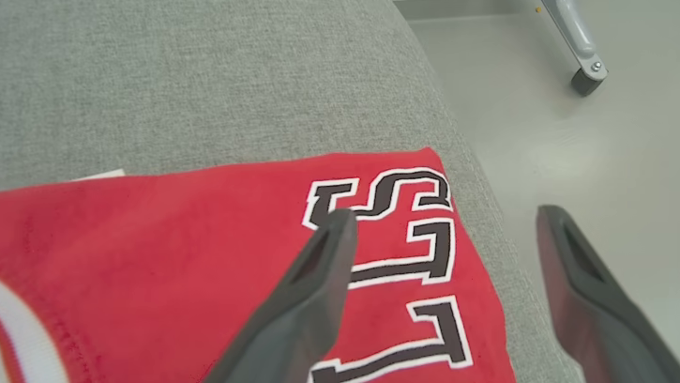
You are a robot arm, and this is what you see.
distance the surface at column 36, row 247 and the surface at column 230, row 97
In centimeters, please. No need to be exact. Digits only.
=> 10
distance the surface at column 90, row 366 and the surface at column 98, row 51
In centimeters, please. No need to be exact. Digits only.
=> 15
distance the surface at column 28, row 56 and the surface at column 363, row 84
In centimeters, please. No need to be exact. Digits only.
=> 15
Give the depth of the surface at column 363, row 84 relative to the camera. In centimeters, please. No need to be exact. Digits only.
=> 25
